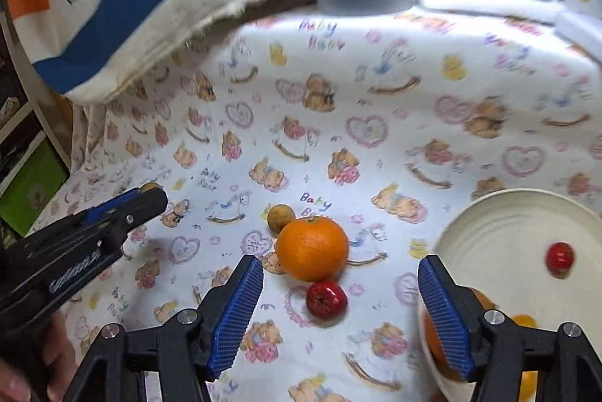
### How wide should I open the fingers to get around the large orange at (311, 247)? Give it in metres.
Approximately 0.048m

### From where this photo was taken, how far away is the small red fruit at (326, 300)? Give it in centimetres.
Approximately 16.9cm

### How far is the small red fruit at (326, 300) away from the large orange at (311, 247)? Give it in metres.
Approximately 0.035m

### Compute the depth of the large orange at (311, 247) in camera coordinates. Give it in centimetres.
Approximately 17.4cm

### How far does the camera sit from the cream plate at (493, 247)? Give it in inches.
Approximately 7.6in

